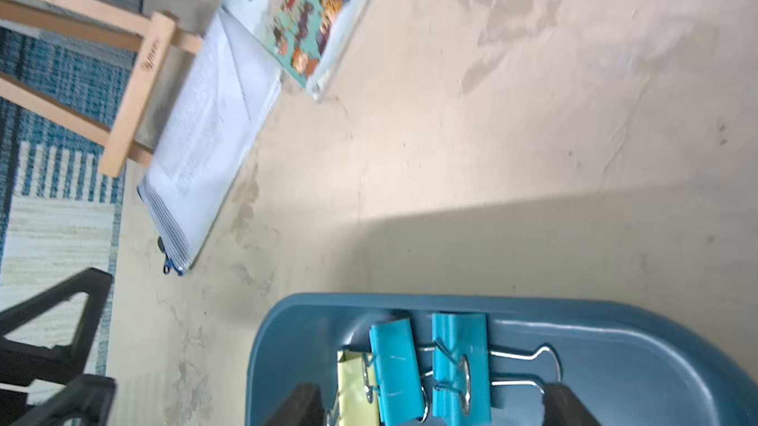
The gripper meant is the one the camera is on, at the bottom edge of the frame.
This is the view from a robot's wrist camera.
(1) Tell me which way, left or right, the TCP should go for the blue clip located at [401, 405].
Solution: Left
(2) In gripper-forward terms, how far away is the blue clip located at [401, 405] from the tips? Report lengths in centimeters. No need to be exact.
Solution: About 8 centimeters
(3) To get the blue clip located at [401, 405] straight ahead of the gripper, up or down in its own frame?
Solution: Down
